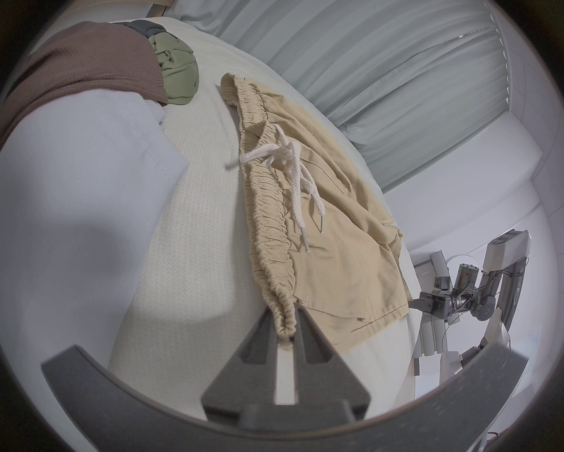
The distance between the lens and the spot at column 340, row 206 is 19.8 cm.
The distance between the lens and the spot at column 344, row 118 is 103.5 cm.
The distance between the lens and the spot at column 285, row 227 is 11.3 cm.
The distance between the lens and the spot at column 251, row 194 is 11.5 cm.
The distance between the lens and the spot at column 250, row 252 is 9.6 cm.
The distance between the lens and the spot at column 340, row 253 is 16.3 cm.
